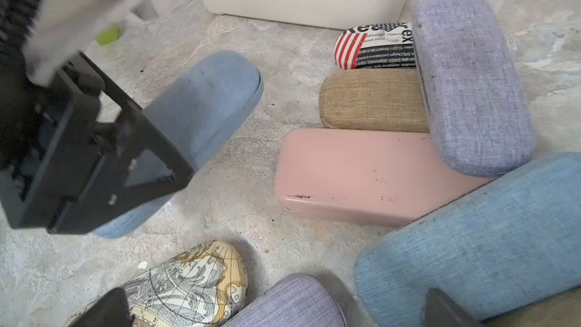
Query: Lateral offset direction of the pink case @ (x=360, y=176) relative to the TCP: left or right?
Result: Right
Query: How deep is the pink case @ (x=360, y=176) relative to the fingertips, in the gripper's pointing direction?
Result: 14.3 cm
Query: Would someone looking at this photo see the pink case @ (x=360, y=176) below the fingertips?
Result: No
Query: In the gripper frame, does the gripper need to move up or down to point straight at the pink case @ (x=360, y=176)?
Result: Down
